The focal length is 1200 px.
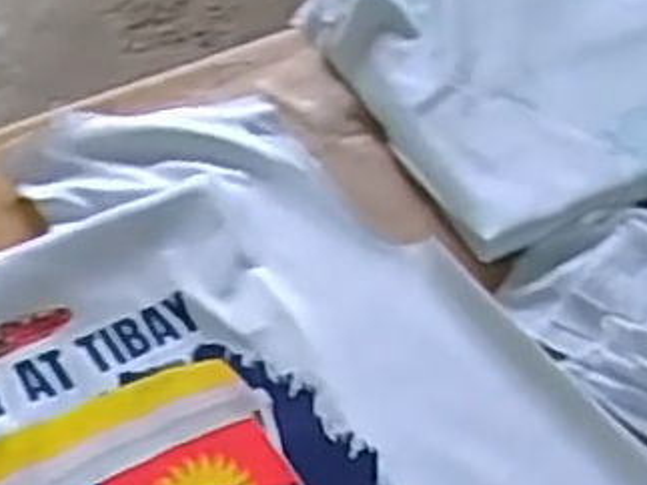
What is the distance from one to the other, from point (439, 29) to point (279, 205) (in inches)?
8.62

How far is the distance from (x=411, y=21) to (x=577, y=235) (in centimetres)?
24.9

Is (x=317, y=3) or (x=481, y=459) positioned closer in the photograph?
(x=481, y=459)

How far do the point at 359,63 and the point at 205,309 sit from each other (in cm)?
26.9

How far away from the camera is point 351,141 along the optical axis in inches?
36.89

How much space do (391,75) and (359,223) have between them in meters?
0.157

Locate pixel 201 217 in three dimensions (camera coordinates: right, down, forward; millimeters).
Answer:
(-83, -16, 857)

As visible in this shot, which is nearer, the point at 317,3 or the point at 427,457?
the point at 427,457

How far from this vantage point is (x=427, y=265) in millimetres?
823

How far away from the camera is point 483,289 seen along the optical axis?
2.640 ft

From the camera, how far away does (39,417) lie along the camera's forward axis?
0.752m

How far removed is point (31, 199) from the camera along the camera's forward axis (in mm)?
874

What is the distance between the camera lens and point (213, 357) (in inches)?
30.75

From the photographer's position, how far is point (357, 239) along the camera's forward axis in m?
0.843

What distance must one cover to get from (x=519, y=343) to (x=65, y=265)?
1.006 ft

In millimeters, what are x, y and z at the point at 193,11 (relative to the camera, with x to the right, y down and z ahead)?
(-254, -462, 2528)

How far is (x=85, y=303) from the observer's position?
0.810 meters

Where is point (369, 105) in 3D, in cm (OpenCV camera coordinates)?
(3.8, -10.7, 95.7)

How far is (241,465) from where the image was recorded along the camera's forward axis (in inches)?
28.29

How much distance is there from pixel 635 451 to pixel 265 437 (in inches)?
8.89
